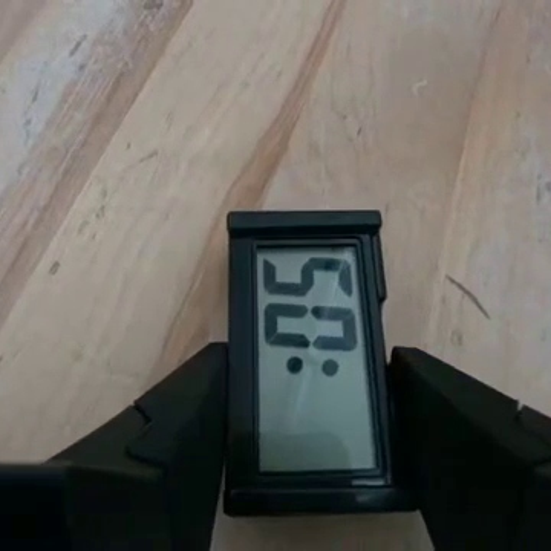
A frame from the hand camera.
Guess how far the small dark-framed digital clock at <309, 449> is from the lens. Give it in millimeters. 90 mm
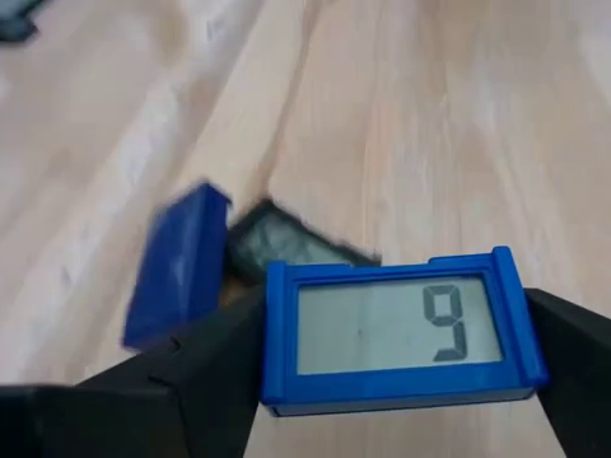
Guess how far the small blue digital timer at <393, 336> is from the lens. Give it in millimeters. 93 mm
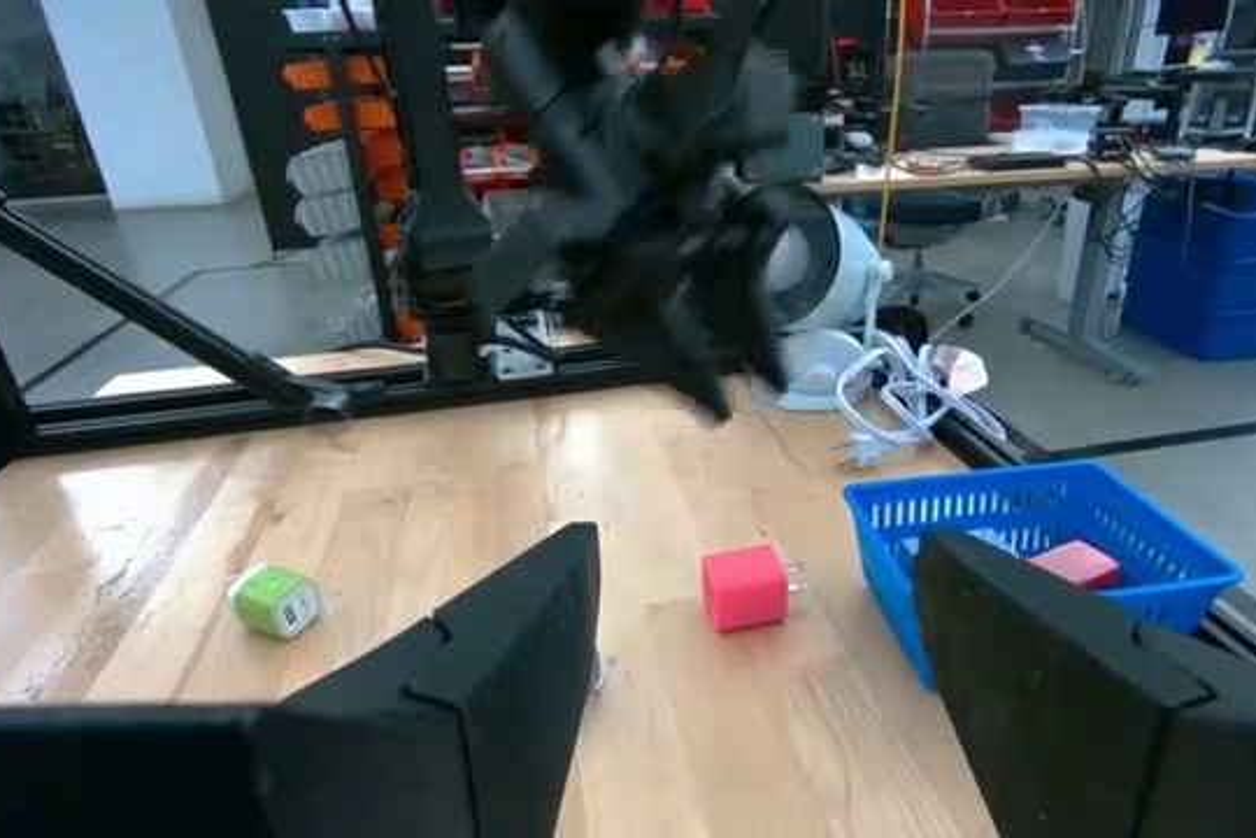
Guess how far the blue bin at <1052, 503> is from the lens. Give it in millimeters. 435 mm
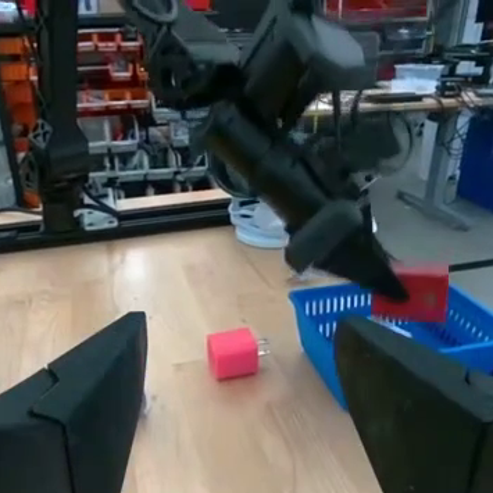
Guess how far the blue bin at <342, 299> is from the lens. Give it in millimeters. 425 mm
